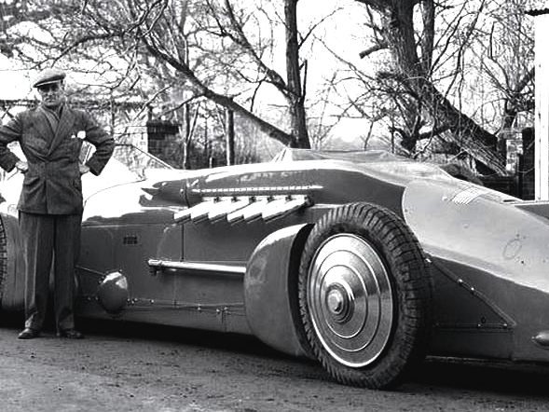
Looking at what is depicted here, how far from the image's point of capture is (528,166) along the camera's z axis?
1415 centimetres

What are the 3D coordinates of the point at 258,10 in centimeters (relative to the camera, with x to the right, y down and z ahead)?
(-22, -270, 1648)

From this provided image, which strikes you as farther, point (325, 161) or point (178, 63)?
point (178, 63)

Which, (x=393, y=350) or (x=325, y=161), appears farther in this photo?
(x=325, y=161)

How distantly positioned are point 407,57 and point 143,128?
4.69 m

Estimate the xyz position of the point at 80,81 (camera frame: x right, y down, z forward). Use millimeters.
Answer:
(-2771, -1779, 17107)

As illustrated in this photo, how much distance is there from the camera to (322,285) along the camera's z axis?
5.87 meters

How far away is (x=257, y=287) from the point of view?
20.6 ft

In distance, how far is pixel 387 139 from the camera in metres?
16.1

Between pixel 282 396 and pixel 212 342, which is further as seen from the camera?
pixel 212 342

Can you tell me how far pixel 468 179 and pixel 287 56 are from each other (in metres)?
8.89

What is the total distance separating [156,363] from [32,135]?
2075 mm

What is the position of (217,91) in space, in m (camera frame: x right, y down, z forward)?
(-0.85, -1.71, 17.90)

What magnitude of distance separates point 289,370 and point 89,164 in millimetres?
2345

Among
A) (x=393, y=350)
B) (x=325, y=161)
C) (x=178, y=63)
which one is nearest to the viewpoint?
(x=393, y=350)

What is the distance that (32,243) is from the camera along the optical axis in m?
7.75

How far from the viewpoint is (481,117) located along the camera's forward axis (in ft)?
53.5

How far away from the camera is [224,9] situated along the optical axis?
53.5ft

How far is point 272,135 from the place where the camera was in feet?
58.1

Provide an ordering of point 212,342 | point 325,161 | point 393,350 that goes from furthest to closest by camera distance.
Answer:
point 212,342
point 325,161
point 393,350

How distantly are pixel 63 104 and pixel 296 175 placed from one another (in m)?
2.29

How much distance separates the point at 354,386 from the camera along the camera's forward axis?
573 centimetres

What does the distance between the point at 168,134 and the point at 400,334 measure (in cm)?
1349
